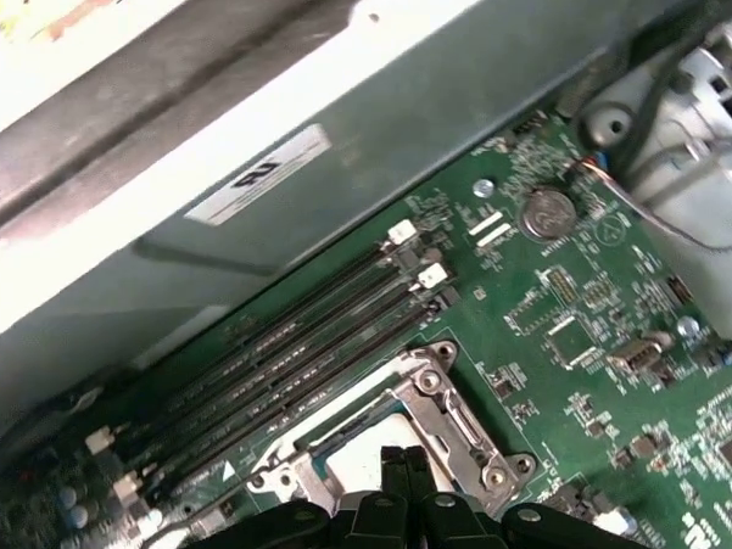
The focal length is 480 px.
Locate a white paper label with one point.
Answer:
(256, 174)

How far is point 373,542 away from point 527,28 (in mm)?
117

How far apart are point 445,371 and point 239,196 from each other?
12.7cm

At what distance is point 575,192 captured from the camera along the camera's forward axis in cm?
19.9

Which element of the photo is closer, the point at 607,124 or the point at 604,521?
the point at 604,521

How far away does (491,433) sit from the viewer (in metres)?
0.196

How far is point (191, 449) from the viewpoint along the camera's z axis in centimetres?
20.0

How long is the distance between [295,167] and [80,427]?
6.79 inches

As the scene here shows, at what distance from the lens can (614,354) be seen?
19.3 cm

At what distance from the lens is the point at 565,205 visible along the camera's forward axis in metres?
0.193

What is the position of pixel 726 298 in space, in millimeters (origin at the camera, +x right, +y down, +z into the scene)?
(159, 11, 208)

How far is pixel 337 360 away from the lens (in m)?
0.198

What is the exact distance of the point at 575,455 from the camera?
19.4 centimetres

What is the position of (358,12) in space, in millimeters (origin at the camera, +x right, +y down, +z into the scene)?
(-1, -29, 54)

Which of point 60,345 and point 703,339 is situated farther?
point 703,339

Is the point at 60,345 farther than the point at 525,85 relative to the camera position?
No

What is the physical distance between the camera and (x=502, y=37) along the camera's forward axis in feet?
0.352

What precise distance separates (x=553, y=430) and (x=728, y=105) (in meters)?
0.156

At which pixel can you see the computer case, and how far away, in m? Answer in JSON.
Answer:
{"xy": [384, 111], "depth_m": 0.104}
